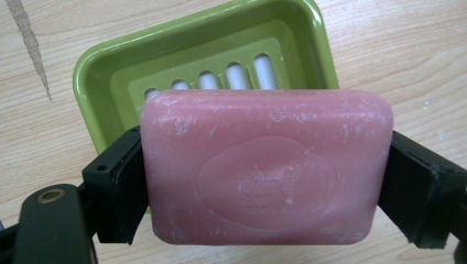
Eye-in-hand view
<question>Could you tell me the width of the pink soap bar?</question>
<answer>0.05 m</answer>
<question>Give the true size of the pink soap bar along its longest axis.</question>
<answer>0.08 m</answer>
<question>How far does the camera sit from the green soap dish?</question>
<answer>0.13 m</answer>
